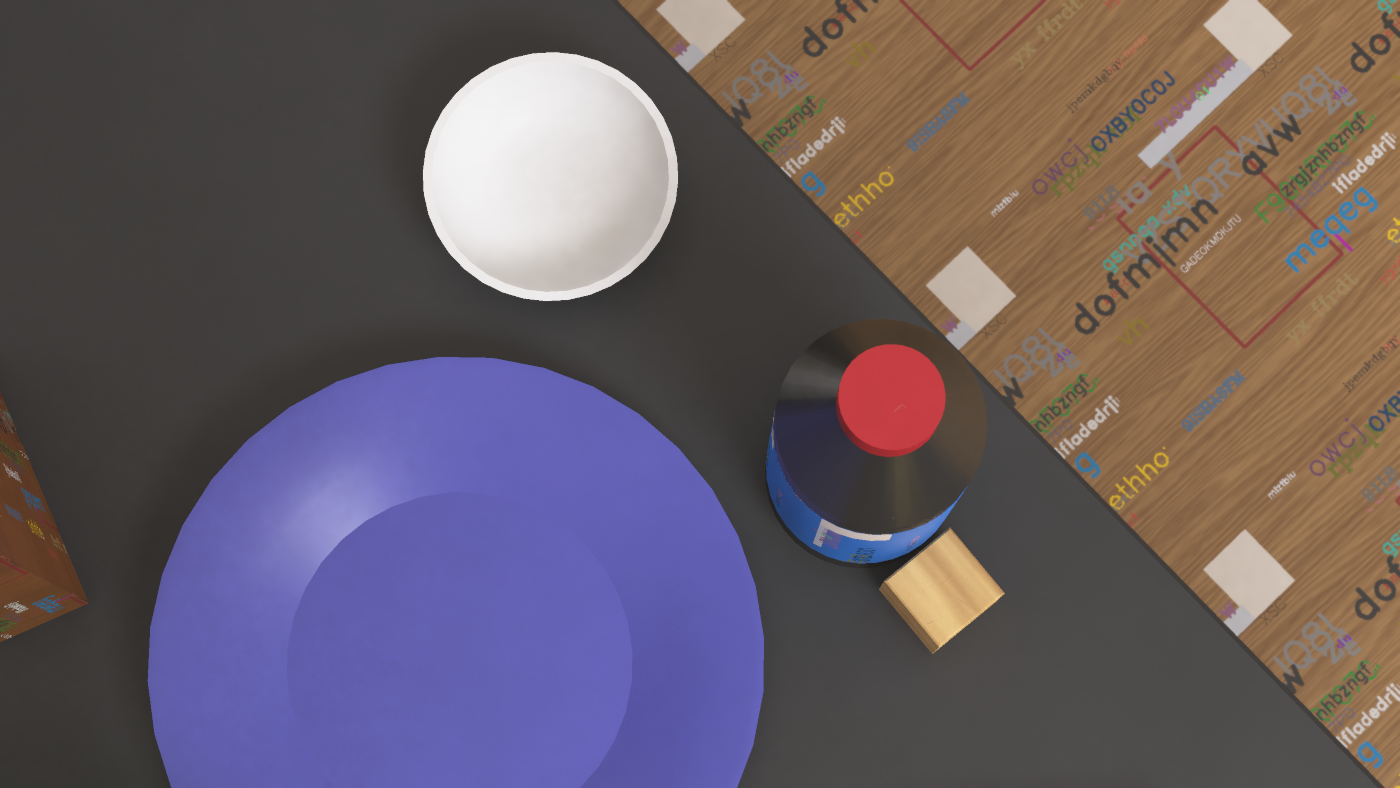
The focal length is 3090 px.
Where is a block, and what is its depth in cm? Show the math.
Position in the image: (941, 590)
Opposite edges: (905, 619), (977, 560)
Size in the image = sqrt((977 - 905)^2 + (619 - 560)^2) = 93 px
Physical size ≈ 3.0 cm
Distance = focal length * physical size / size in the image = 3090 * 3.0 / 93 = 99.7 cm
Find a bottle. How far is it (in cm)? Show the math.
Position in the image: (873, 442)
Opposite edges: (775, 411), (972, 477)
Size in the image = sqrt((972 - 775)^2 + (477 - 411)^2) = 208 px
Physical size ≈ 6.1 cm
Distance = focal length * physical size / size in the image = 3090 * 6.1 / 208 = 90.6 cm
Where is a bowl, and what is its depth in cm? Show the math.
Position in the image: (550, 176)
Opposite edges: (437, 120), (663, 232)
Size in the image = sqrt((663 - 437)^2 + (232 - 120)^2) = 252 px
Physical size ≈ 8.2 cm
Distance = focal length * physical size / size in the image = 3090 * 8.2 / 252 = 100.5 cm
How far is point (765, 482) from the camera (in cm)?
101.2
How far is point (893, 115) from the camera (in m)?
1.928
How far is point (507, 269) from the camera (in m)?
1.012
